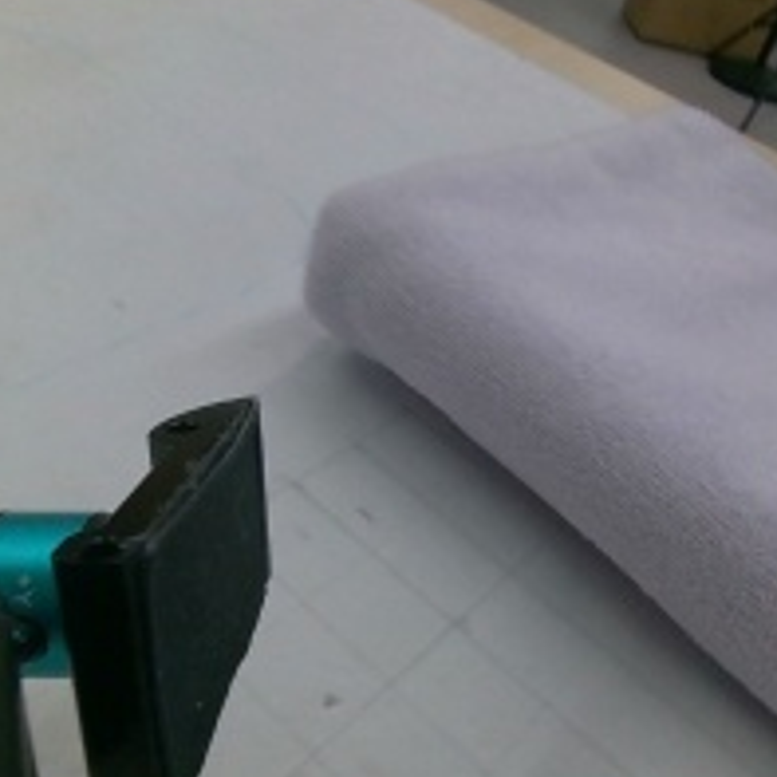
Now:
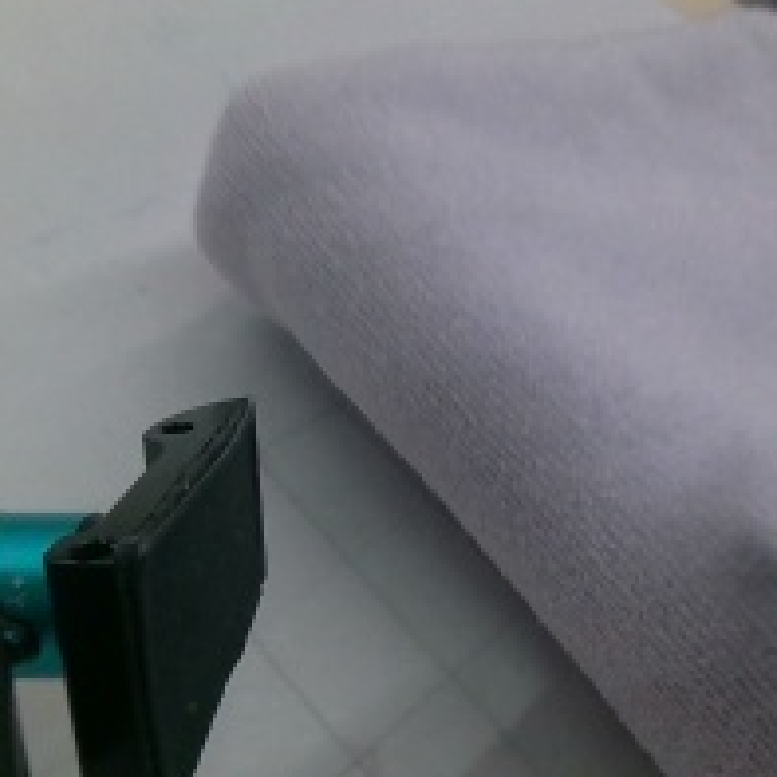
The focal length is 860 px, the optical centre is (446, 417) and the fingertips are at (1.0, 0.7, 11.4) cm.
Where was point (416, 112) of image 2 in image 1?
[446, 201]
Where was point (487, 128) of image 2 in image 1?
[492, 211]
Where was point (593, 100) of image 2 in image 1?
[562, 183]
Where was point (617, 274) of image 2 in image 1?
[592, 292]
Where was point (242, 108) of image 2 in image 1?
[332, 209]
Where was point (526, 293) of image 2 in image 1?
[534, 306]
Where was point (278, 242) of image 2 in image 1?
[366, 291]
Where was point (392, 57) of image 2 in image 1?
[425, 171]
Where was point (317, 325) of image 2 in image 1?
[397, 343]
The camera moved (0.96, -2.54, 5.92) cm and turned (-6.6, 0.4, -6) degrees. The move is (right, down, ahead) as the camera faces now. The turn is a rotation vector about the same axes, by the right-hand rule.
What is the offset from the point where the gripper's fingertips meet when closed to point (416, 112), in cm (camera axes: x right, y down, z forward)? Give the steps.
In image 1: (446, 201)
Lens distortion: small
Without the rotation = (446, 201) rotated by (6.6, -0.4, 6) degrees = (469, 93)
Shift in x = 469 - 416 = 53 px
Pixels from centre = 469 - 446 = 23 px
Depth = (focal length * move right - pixels from centre * move ahead) / shift = (860 * 0.96 - 23 * 5.92) / 53 = (825.6 - 136.16) / 53 = 689.44 / 53 = 13.0 cm
Right of the camera = (x - centre x) * depth / focal length = (416 - 446) * 13.0 / 860 = -0.5 cm
Down from the camera = (y - centre y) * depth / focal length = (112 - 417) * 13.0 / 860 = -4.6 cm
From the fingertips = (right, down, depth) - fingertips = (-0.5, -4.6, 13.0) - (1.0, 0.7, 11.4) = (-1.5, -5.3, 1.6) cm
Between the fingers? no
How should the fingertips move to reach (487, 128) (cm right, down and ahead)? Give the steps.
In image 1: (492, 211)
Lens distortion: small
Without the rotation = (492, 211) rotated by (6.6, -0.4, 6) degrees = (515, 109)
Shift in x = 515 - 487 = 28 px
Pixels from centre = 515 - 446 = 69 px
Depth = (focal length * move right - pixels from centre * move ahead) / shift = (860 * 0.96 - 69 * 5.92) / 28 = (825.6 - 408.48) / 28 = 417.12 / 28 = 14.9 cm
Right of the camera = (x - centre x) * depth / focal length = (487 - 446) * 14.9 / 860 = 0.7 cm
Down from the camera = (y - centre y) * depth / focal length = (128 - 417) * 14.9 / 860 = -5.0 cm
From the fingertips = (right, down, depth) - fingertips = (0.7, -5.0, 14.9) - (1.0, 0.7, 11.4) = (-0.3, -5.7, 3.5) cm
Between the fingers? no
